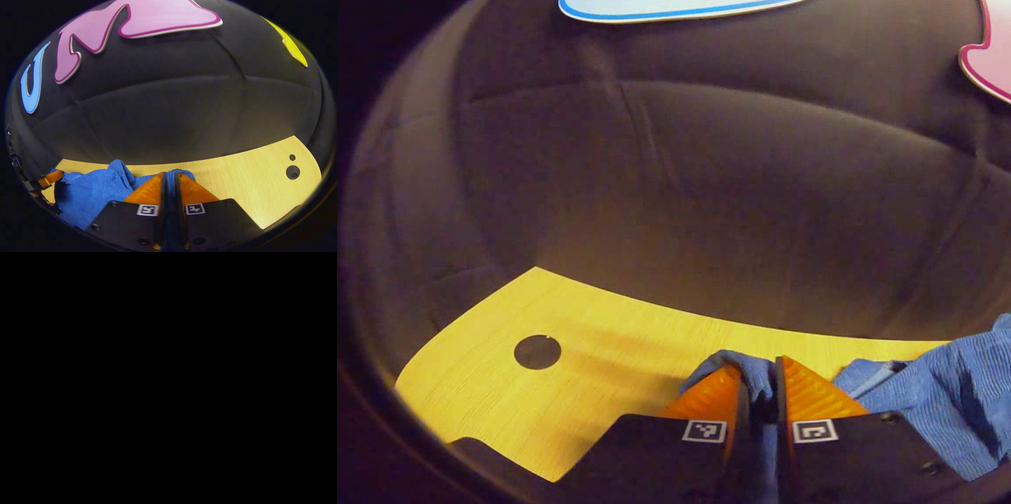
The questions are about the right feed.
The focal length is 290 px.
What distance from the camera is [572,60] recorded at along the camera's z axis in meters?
0.183

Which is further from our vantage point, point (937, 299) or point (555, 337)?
point (555, 337)

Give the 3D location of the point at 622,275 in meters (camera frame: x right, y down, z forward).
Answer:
(-0.059, 0.029, 0.309)

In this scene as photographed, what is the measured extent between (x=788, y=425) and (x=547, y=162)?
0.298 meters

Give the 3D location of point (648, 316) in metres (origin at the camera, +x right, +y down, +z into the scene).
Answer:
(-0.031, 0.080, 0.306)

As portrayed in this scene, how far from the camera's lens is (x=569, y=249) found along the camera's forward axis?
31.7cm

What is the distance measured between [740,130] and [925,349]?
0.340m

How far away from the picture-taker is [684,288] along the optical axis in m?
0.284

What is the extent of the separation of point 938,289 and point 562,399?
14.92 inches

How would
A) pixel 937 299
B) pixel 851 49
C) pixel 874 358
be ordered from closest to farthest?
pixel 851 49 → pixel 937 299 → pixel 874 358

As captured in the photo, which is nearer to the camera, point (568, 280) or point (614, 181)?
point (614, 181)

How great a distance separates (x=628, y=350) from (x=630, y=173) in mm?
187

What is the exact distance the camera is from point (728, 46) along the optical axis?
14.0cm

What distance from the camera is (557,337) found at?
0.922ft

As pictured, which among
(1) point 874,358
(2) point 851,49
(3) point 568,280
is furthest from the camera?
(3) point 568,280

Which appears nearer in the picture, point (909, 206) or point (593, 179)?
point (909, 206)

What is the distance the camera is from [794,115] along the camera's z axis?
153 millimetres

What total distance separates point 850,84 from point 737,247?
0.171 m

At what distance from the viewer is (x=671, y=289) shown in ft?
0.958

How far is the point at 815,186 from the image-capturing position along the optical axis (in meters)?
0.177

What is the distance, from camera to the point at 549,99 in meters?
0.214

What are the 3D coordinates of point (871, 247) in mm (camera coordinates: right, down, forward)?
(158, -3, 185)

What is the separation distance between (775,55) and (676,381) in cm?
30.4
